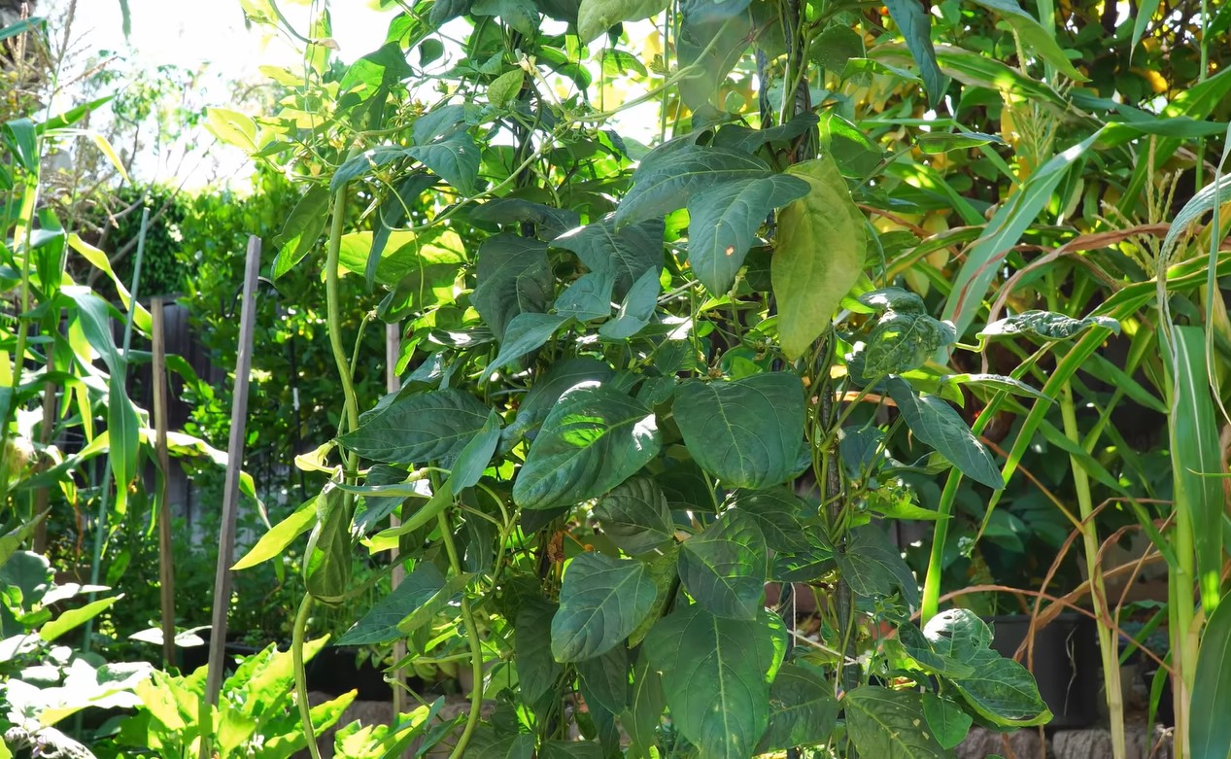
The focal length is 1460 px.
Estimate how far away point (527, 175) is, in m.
1.28
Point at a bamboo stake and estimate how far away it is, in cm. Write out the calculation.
Location: (230, 486)
Edge pixels: (204, 755), (256, 238)
Size in the image = √((256 − 204)² + (755 − 238)²) = 520 px
Real size ≈ 69.6 cm
Depth = focal length × real size / size in the image = 1460 × 69.6 / 520 = 195.4 cm
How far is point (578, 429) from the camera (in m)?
1.06
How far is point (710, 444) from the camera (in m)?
1.04
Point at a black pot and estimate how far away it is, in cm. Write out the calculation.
Location: (1059, 663)
Edge pixels: (1020, 615), (1097, 718)
Size in the image = √((1097 − 1020)² + (718 − 615)²) = 129 px
Real size ≈ 18.8 cm
Depth = focal length × real size / size in the image = 1460 × 18.8 / 129 = 212.8 cm
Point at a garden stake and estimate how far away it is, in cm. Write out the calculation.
Location: (107, 469)
Edge pixels: (85, 647), (148, 207)
Size in the image = √((148 − 85)² + (647 − 207)²) = 444 px
Real size ≈ 62.6 cm
Depth = focal length × real size / size in the image = 1460 × 62.6 / 444 = 205.8 cm
